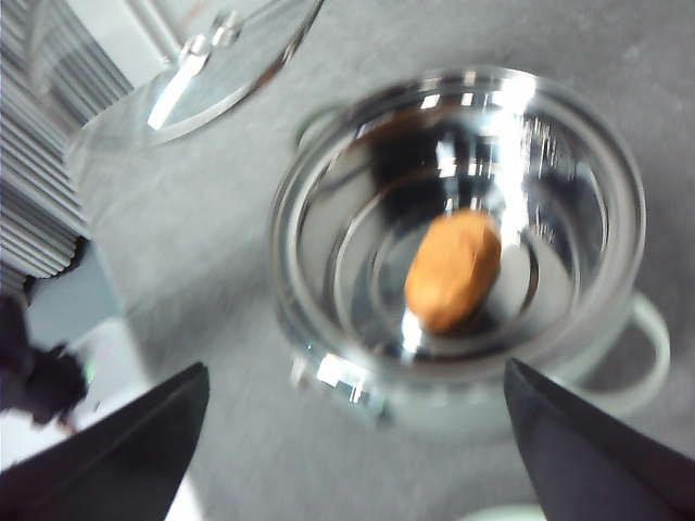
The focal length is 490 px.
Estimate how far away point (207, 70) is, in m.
0.67
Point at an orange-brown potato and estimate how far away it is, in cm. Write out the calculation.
Pixel: (454, 265)
Endpoints: (424, 327), (481, 212)
Size in pixels = √((481 - 424)² + (327 - 212)²) = 128 px
Real size ≈ 9.2 cm
Distance = focal length · real size / size in pixels = 490 · 9.2 / 128 = 35.2 cm
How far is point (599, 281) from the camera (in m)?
0.28
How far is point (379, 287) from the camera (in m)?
0.42
